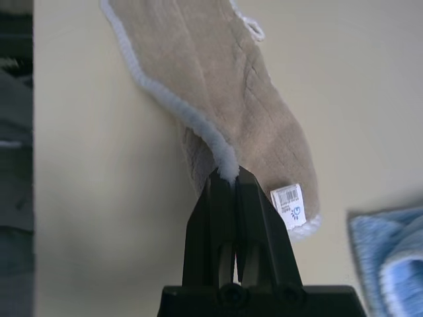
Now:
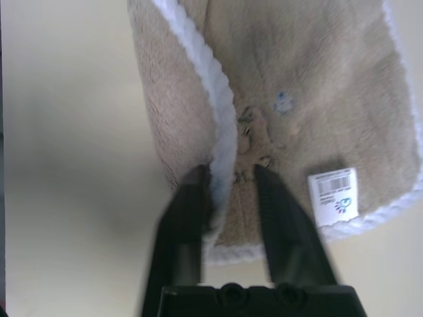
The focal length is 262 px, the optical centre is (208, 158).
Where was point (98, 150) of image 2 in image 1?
[99, 211]
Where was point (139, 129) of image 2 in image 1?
[129, 191]
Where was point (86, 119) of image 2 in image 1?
[88, 190]
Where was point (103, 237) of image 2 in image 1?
[107, 282]
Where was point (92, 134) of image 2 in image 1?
[94, 200]
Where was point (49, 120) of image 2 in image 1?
[58, 194]
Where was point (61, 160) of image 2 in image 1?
[68, 224]
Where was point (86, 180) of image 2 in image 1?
[90, 236]
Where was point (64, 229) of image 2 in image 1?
[72, 282]
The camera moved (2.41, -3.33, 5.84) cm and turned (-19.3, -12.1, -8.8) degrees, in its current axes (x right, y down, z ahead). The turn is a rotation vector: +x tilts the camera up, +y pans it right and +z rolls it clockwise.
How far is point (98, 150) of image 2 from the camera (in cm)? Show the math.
Match in image 1: (99, 211)
Lens distortion: small
Corrected for the turn = (99, 211) rotated by (19.3, 12.1, 8.8) degrees = (160, 109)
Disparity in x = 160 - 98 = 62 px
Pixels from centre = 160 - 208 = -48 px
Depth = (focal length × move right - pixels from centre × move ahead) / disparity = (262 × 2.41 - (-48) × 5.84) / 62 = (631.42 - (-280.32)) / 62 = 911.74 / 62 = 14.7 cm
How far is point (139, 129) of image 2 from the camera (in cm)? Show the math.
Match in image 1: (129, 191)
Lens distortion: small
Corrected for the turn = (129, 191) rotated by (19.3, 12.1, 8.8) degrees = (189, 94)
Disparity in x = 189 - 139 = 50 px
Pixels from centre = 189 - 208 = -19 px
Depth = (focal length × move right - pixels from centre × move ahead) / disparity = (262 × 2.41 - (-19) × 5.84) / 50 = (631.42 - (-110.96)) / 50 = 742.38 / 50 = 14.8 cm
